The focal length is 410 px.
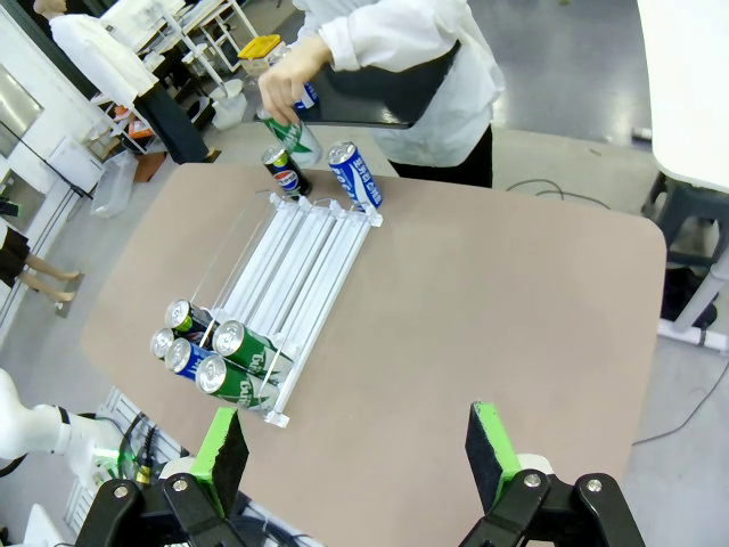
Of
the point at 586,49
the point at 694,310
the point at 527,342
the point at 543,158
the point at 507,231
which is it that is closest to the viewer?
the point at 527,342

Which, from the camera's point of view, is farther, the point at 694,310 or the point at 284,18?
the point at 284,18

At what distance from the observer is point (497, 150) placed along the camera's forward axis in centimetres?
180.9

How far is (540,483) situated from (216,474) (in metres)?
0.097

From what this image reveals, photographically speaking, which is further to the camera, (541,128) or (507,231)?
(541,128)

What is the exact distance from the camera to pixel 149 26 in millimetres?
2290

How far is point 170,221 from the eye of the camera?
3.163 feet

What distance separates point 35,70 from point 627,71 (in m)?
4.698

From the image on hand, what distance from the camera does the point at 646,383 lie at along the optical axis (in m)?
0.431

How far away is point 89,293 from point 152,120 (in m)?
1.341

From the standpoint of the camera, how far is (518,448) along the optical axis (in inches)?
18.19

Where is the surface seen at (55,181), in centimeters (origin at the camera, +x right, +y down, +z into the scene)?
(-306.6, -101.3, 319.5)

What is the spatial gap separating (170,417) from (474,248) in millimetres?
610

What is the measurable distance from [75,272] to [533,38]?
144.32 inches

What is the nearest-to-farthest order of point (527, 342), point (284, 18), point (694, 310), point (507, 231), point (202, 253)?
1. point (527, 342)
2. point (507, 231)
3. point (202, 253)
4. point (694, 310)
5. point (284, 18)

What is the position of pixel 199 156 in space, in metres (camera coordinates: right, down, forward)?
(-1.093, -0.842, 2.503)

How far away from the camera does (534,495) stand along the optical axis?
0.313ft

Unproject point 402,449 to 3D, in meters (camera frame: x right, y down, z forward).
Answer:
(0.049, 0.218, 0.516)

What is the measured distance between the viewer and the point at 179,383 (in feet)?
2.332

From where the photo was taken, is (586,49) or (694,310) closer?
(694,310)

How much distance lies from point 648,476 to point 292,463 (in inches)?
46.92

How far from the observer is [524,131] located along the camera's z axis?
5.916 feet

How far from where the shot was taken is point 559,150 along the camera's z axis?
168.1 cm
